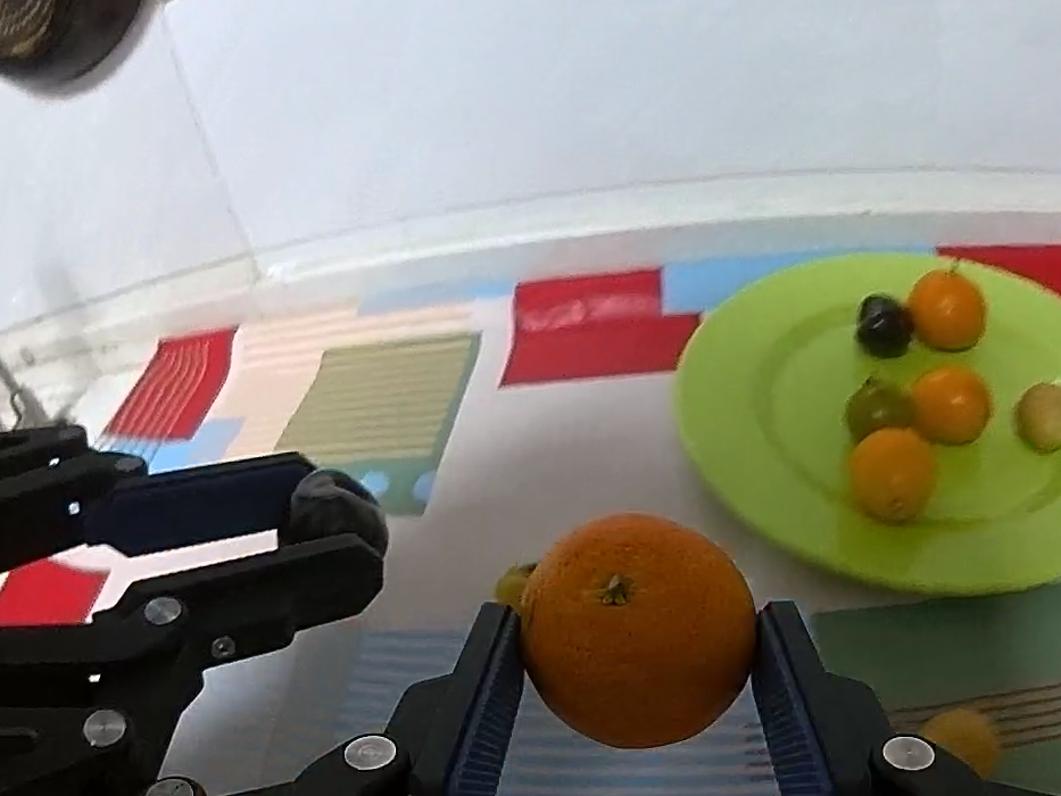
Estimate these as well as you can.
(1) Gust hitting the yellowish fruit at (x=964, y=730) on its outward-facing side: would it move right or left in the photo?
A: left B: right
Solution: A
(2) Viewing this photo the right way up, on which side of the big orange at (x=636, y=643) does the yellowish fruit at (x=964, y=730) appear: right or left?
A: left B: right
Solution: B
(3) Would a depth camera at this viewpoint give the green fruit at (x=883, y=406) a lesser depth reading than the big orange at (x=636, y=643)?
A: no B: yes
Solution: A
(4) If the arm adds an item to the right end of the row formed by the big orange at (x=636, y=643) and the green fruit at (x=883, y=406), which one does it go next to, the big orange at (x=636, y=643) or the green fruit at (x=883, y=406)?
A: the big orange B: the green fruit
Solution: B
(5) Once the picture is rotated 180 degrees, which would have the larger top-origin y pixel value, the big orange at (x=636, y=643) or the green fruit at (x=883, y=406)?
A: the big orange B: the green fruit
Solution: B
